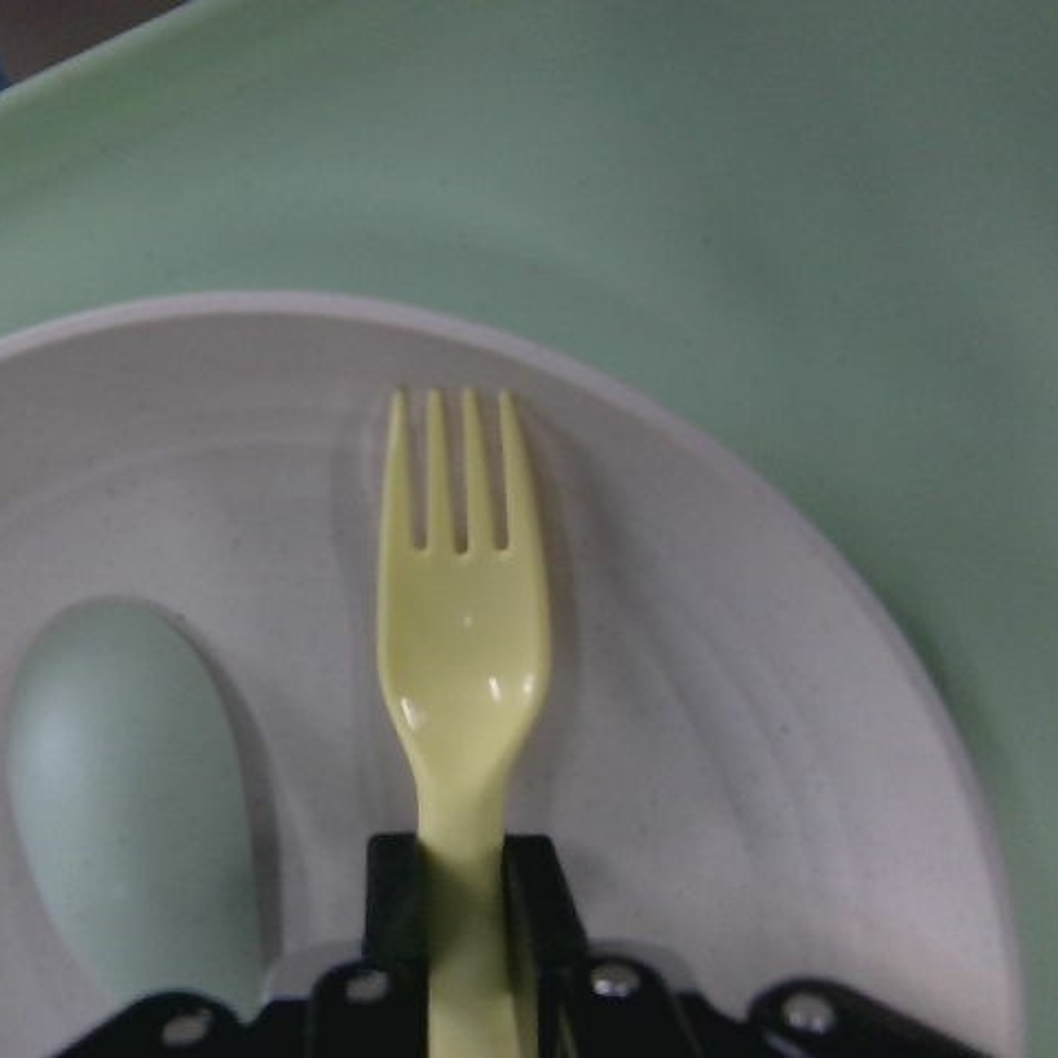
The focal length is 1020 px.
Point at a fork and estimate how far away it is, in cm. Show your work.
Location: (463, 611)
Opposite edges: (395, 724), (532, 724)
Span in pixels = 532 - 395 = 137 px
Actual span ~ 2.0 cm
Depth = focal length * actual span / span in pixels = 1020 * 2.0 / 137 = 14.9 cm
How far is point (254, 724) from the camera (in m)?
0.159
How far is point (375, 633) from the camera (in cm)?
15.7
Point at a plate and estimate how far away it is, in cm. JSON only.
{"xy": [748, 783], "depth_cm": 15.3}
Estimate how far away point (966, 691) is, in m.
0.157
